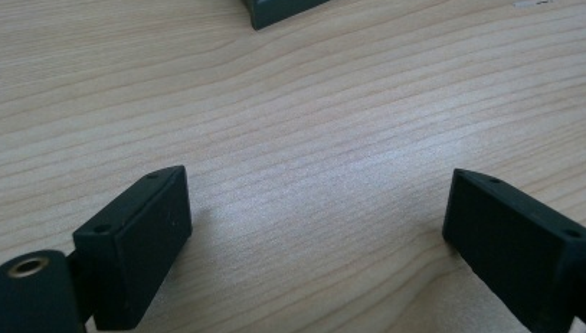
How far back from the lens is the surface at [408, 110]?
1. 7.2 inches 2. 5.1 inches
2
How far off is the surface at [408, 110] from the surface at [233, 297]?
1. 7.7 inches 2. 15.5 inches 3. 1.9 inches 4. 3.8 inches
4
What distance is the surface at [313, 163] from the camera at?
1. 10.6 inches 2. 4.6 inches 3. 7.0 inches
2
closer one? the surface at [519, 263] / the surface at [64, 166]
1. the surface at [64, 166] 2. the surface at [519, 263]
2
